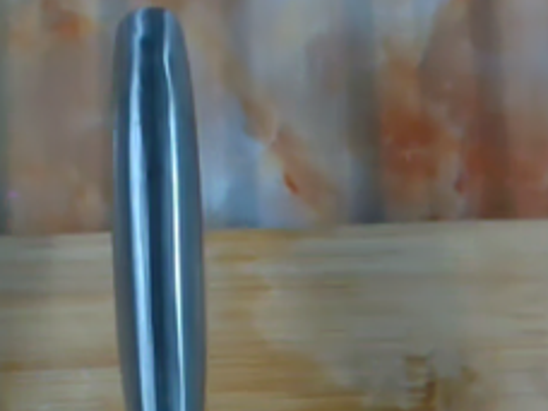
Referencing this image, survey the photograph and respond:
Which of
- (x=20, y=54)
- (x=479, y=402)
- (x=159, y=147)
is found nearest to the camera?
(x=159, y=147)

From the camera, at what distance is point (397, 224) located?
0.326m

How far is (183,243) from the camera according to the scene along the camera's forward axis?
0.164 metres

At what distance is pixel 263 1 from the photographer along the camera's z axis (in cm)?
35.6

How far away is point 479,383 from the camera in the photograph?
12.40 inches

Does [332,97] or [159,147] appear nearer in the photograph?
[159,147]

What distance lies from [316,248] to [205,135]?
5.4cm

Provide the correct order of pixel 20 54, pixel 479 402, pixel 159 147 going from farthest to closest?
pixel 20 54, pixel 479 402, pixel 159 147

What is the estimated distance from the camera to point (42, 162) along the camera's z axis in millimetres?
340

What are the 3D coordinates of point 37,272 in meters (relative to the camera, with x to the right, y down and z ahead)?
(-0.070, 0.020, 0.316)

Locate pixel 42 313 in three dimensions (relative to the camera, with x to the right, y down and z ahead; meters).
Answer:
(-0.068, 0.032, 0.313)

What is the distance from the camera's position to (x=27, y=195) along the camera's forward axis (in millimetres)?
337

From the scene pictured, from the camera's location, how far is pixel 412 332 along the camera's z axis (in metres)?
0.317

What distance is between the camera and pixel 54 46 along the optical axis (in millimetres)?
349

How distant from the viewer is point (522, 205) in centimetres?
34.5

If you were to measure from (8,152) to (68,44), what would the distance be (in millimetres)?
41

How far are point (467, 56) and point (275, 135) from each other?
0.066 meters

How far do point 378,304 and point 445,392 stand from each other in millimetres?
31

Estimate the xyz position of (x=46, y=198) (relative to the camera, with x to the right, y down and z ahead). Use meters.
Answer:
(-0.071, -0.002, 0.337)

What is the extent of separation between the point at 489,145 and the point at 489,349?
68mm

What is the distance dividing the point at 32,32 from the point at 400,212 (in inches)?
5.16
